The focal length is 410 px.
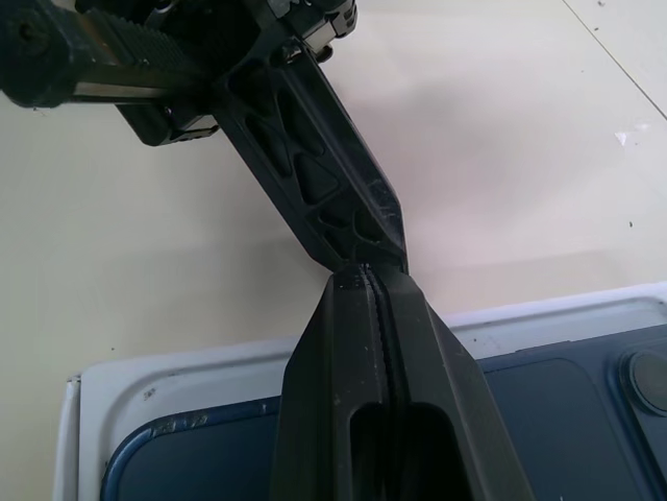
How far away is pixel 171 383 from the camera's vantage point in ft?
0.30

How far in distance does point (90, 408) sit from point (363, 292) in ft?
0.21

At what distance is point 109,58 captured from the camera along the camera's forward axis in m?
0.07

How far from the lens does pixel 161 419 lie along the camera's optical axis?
0.08 metres

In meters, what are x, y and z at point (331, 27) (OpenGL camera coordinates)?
(0.001, 0.055, -0.102)

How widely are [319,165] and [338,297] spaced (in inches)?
1.57

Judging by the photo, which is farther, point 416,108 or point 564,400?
point 416,108

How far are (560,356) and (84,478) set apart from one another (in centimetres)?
11.1

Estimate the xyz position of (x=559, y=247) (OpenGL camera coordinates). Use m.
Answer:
(0.085, 0.001, -0.150)

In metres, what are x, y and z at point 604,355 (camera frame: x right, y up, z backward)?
(0.072, -0.027, -0.105)

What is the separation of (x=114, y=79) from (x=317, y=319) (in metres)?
0.05

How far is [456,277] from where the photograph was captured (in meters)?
0.13

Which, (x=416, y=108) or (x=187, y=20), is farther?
(x=416, y=108)

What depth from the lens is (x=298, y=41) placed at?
9.5 centimetres

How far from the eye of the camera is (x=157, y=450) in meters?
0.08

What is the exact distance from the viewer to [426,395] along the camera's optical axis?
0.06 meters

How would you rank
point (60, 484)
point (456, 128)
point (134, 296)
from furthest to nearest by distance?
point (456, 128), point (134, 296), point (60, 484)

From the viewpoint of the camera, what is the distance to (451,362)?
6.5cm

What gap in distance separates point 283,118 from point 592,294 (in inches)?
4.63

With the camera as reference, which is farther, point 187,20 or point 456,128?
point 456,128

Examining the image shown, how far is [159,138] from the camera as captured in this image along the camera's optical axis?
3.91 inches

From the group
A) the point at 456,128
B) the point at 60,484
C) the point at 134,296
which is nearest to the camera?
the point at 60,484

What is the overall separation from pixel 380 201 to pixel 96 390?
7.9cm
